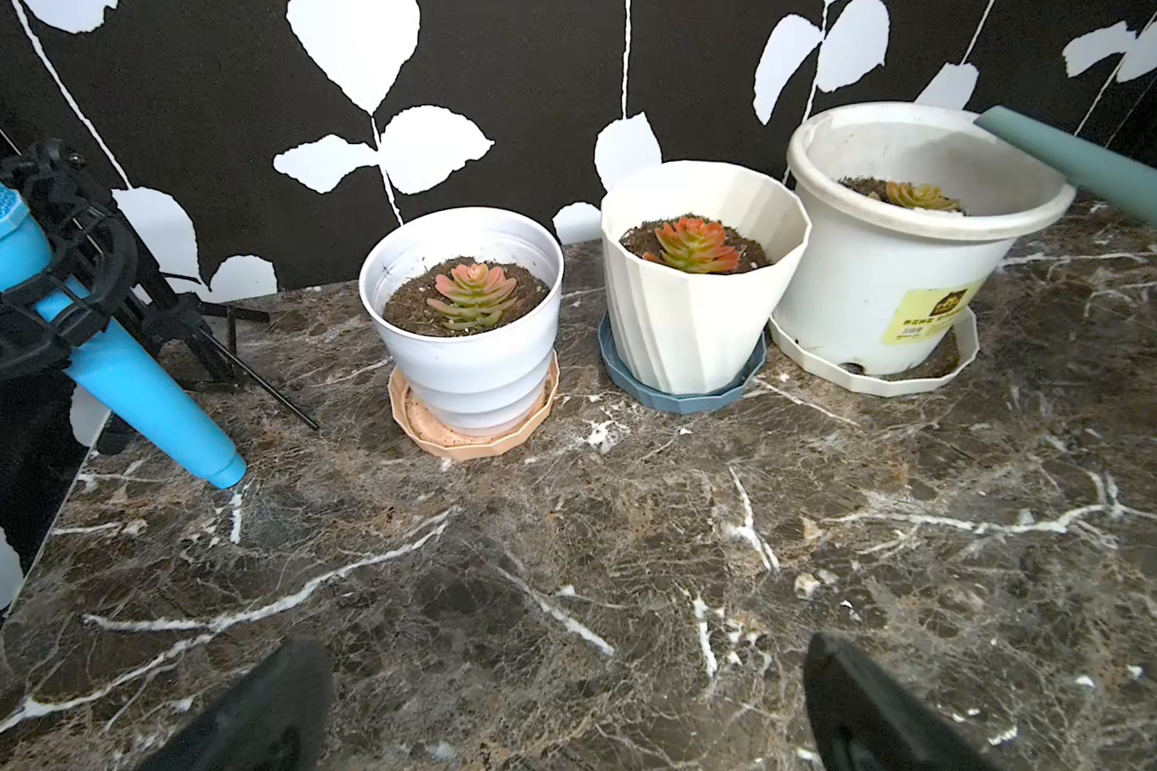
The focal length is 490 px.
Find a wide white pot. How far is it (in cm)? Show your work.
Location: (893, 271)
Opposite edges: (795, 132), (970, 298)
Apparent size = √((970 - 795)² + (298 - 132)²) = 241 px
True size ≈ 16.1 cm
Depth = focal length · true size / apparent size = 490 · 16.1 / 241 = 32.7 cm
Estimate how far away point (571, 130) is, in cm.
48.7
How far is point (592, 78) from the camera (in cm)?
46.0
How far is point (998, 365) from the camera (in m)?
0.397
